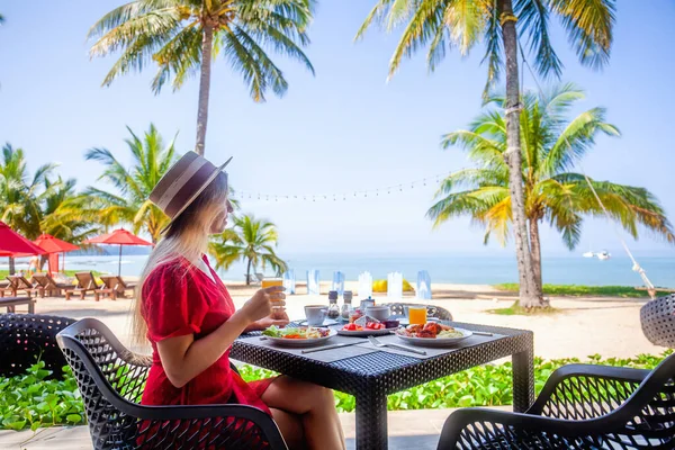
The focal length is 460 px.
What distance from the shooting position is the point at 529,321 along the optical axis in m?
8.76

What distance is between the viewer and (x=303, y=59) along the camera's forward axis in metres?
12.3

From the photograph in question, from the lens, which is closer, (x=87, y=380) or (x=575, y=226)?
(x=87, y=380)

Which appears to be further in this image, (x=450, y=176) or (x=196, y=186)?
(x=450, y=176)

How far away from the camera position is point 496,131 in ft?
44.0

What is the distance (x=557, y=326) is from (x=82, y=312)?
32.5ft

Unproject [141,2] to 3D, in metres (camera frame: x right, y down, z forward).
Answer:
(-4.81, -5.44, 11.26)

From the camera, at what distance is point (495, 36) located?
10.7 metres

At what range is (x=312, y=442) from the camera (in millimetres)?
1486

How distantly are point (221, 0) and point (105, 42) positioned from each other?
2.84 m

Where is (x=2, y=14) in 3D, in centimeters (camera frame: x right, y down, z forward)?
(-714, -450, 980)

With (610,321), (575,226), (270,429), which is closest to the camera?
(270,429)

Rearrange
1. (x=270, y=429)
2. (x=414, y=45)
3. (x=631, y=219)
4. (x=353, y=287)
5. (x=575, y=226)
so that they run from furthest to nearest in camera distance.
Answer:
(x=353, y=287), (x=575, y=226), (x=631, y=219), (x=414, y=45), (x=270, y=429)

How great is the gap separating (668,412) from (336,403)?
226 centimetres

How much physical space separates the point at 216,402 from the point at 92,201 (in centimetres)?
1685

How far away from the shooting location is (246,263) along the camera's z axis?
65.2 ft

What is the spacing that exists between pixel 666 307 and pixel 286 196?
51.8 ft

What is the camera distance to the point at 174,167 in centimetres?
156

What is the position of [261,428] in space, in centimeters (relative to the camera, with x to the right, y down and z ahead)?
(-19, 52, 118)

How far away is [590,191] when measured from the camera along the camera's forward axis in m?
12.2

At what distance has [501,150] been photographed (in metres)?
12.9

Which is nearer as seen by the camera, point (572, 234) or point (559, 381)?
point (559, 381)

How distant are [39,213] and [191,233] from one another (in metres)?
23.7
